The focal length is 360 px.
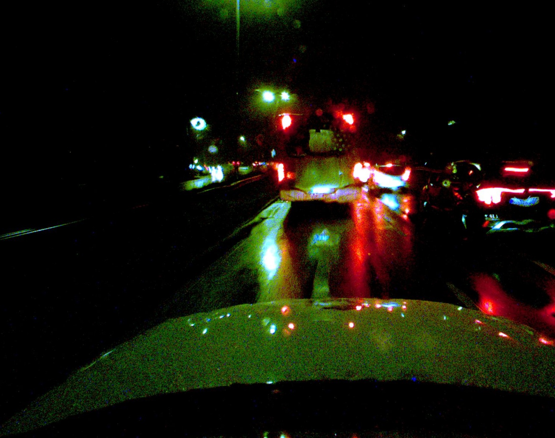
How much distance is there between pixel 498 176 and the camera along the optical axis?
5.65 m

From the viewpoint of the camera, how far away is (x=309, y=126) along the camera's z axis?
34.7ft

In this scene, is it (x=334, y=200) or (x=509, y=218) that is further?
(x=334, y=200)

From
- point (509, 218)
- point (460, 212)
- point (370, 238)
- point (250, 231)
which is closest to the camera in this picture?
point (509, 218)

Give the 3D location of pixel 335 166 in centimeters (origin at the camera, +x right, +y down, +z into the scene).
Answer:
(174, -156, 1064)

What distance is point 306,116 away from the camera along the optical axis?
10467mm

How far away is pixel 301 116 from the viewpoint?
10.6m

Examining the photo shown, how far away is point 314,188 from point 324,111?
7.62 ft

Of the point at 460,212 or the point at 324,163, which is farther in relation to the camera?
the point at 324,163

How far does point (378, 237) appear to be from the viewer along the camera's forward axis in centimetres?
722

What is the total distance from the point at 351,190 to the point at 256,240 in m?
4.28

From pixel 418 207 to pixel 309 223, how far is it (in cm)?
368

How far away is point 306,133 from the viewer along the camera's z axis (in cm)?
1059

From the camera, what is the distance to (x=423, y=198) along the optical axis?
902 centimetres

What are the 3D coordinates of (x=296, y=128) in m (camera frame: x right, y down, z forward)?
(0.55, -2.67, 10.61)

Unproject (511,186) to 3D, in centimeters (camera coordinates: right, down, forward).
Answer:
(391, -49, 555)

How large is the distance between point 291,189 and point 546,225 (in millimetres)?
6848

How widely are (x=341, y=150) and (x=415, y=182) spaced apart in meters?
8.11

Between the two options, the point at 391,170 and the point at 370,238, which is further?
the point at 391,170

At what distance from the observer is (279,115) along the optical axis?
417 inches

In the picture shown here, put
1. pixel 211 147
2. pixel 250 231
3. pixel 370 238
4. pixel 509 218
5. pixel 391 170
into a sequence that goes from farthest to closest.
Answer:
pixel 211 147
pixel 391 170
pixel 250 231
pixel 370 238
pixel 509 218

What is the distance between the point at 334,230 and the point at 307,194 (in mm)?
1356

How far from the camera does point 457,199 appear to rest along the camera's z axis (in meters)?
6.50
